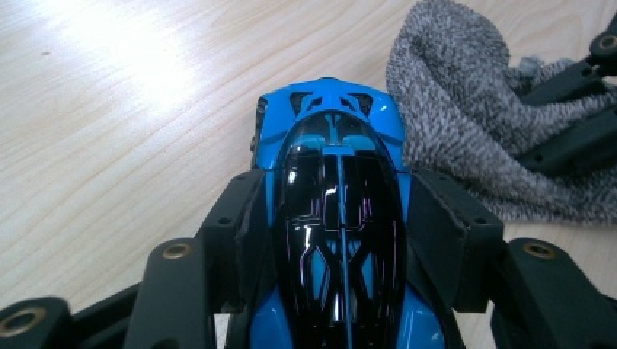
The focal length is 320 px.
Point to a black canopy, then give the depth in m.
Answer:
[338, 218], 0.081 m

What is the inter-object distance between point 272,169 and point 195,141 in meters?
0.073

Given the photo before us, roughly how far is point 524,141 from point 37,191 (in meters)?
0.204

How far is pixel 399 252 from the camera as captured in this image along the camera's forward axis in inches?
3.18

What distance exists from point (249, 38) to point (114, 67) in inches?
3.21

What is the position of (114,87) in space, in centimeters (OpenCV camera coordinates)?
(-10.7, -4.8, 17.3)

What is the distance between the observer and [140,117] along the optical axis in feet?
0.533

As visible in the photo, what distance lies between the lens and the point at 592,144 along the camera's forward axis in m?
0.110

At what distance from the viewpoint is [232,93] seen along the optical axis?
0.175 m

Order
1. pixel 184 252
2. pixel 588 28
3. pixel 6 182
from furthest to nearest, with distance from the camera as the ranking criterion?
1. pixel 588 28
2. pixel 6 182
3. pixel 184 252

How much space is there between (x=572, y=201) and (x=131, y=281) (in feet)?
0.572

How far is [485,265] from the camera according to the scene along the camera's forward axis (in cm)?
6.6

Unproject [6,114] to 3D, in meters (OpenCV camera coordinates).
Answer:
(-0.153, -0.031, 0.159)

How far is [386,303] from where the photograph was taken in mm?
74

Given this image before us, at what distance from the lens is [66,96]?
16.8 cm

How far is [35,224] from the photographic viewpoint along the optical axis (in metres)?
0.128

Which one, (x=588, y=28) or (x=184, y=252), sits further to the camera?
(x=588, y=28)

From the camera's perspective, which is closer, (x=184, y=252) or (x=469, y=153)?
(x=184, y=252)
